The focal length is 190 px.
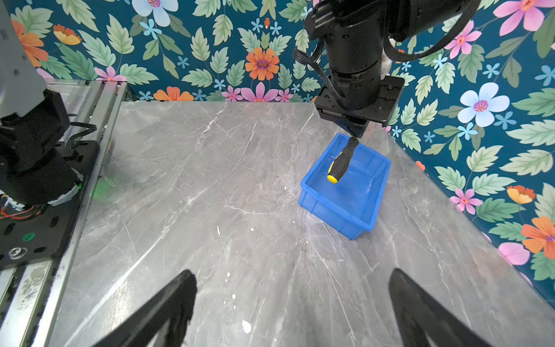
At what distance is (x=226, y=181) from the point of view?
37.7cm

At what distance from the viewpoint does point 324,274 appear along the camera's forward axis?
0.981ft

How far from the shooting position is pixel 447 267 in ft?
1.164

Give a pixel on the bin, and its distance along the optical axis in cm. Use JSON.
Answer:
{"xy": [339, 210], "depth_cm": 30.9}

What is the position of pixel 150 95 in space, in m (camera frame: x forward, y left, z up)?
(0.522, 0.369, 0.182)

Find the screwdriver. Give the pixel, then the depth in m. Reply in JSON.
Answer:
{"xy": [340, 162], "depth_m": 0.309}

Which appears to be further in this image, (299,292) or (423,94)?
(423,94)

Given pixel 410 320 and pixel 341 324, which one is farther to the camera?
pixel 341 324

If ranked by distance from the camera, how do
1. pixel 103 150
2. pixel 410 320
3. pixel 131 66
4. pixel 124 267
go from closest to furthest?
pixel 410 320, pixel 124 267, pixel 103 150, pixel 131 66

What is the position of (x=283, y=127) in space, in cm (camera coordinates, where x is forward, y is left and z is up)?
(53.6, 1.1, 10.2)

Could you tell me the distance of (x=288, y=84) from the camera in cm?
63.2

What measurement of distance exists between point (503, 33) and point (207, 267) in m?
0.676

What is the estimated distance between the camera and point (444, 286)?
1.082 ft

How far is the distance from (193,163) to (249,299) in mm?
255

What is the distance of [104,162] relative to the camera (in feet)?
1.125

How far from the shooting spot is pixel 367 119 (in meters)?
0.229

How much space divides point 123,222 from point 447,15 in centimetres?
43.9

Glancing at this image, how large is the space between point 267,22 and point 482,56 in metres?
0.491

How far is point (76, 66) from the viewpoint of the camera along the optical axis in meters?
0.440
